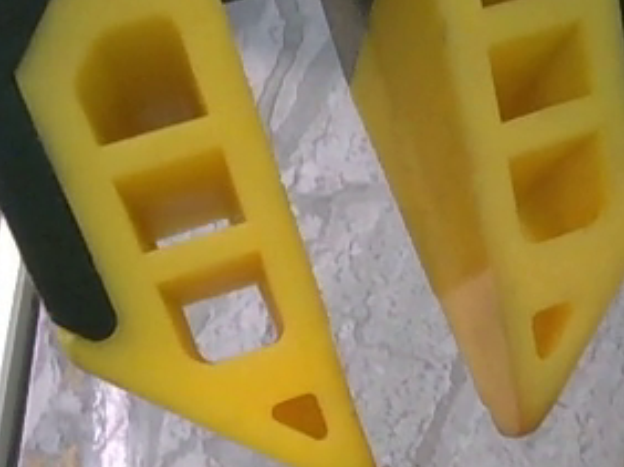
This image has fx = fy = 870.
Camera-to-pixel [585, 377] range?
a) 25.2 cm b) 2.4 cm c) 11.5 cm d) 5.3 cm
a
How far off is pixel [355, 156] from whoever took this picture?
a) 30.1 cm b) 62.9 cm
a
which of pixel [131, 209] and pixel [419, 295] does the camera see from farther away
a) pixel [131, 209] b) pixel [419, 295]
b
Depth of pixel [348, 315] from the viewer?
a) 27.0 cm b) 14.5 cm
a
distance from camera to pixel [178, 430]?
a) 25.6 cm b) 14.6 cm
a
